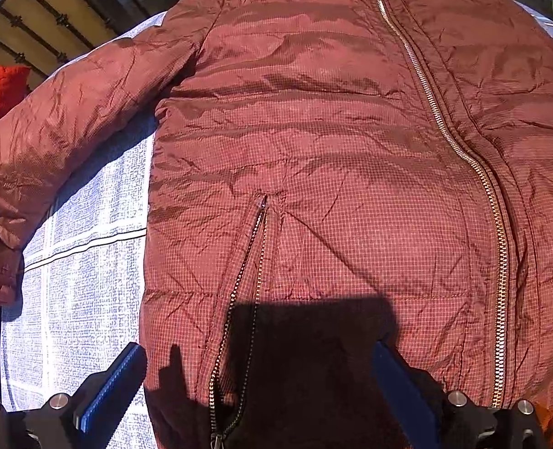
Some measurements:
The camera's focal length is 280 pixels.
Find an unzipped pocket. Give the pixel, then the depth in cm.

x=241, y=320, 14.6 centimeters

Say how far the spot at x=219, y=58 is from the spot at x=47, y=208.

25.4 centimeters

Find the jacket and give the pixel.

x=350, y=160

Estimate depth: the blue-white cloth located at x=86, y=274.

22.4 centimeters

